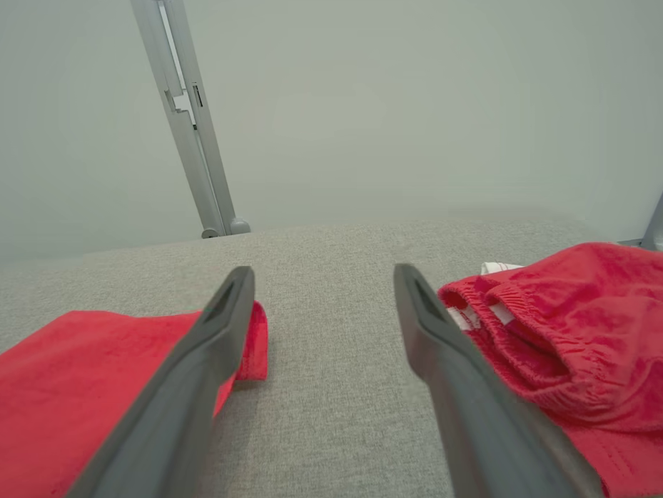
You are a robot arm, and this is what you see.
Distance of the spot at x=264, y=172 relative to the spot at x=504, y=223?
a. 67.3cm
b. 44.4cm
b. 44.4cm
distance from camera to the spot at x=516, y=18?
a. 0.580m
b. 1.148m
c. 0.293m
a. 0.580m
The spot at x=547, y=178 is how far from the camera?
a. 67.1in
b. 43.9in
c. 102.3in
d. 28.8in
d. 28.8in
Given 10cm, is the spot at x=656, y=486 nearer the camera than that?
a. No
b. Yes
a. No
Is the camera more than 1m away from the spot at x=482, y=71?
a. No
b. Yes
a. No
